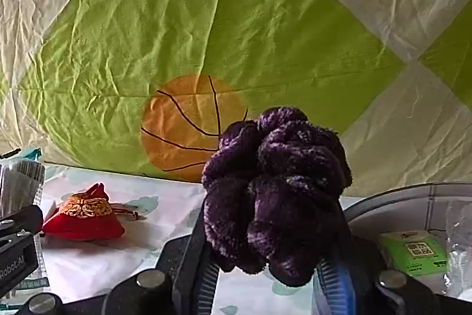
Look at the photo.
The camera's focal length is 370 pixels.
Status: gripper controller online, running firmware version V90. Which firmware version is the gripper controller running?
The gripper controller is running firmware version V90.
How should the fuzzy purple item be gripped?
Gently, with a light squeeze
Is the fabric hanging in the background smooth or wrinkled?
The fabric in the background is wrinkled.
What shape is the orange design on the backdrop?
Round, like a basketball
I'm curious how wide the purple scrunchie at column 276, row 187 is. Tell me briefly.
About 44 millimeters across.
